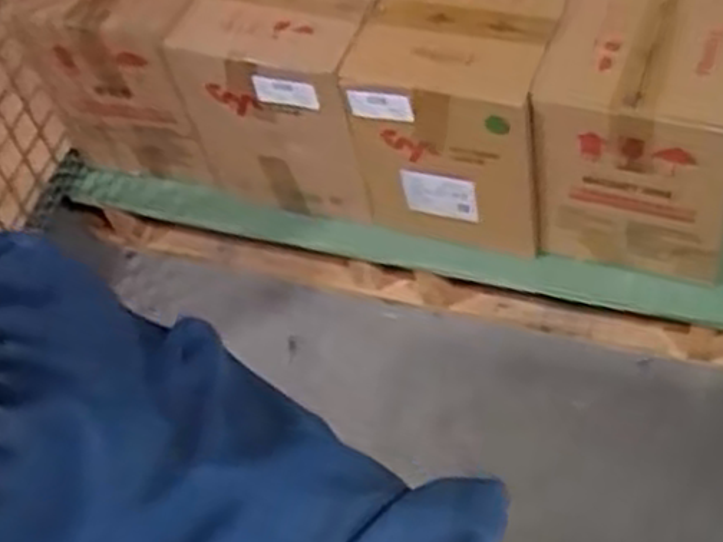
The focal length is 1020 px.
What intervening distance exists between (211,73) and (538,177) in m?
0.387

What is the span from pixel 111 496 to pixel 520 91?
81.5cm

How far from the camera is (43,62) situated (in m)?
1.288

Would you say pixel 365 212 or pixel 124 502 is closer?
pixel 124 502

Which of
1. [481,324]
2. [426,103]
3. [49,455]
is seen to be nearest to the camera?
[49,455]

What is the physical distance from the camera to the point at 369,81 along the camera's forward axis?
3.678 ft

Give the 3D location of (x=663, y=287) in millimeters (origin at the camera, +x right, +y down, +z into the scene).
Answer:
(368, 20, 1208)

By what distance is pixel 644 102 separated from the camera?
1017mm

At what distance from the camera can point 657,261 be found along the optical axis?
3.931 ft

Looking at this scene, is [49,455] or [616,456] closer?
[49,455]

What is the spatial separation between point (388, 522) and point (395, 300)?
1016 mm

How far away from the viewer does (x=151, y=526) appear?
14.28 inches

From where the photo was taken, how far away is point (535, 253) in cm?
123.8

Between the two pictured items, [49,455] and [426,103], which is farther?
[426,103]

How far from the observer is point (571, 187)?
114.5 cm

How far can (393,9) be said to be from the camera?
1.165 metres

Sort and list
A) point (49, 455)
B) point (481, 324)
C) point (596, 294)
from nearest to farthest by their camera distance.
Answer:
point (49, 455), point (596, 294), point (481, 324)

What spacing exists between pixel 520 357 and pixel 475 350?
0.061 m

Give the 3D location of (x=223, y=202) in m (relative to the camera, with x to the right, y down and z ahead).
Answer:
(-0.176, -0.089, 1.375)

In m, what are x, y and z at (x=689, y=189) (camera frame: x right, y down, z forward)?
(0.356, -0.089, 1.075)

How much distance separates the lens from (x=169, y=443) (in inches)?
14.09
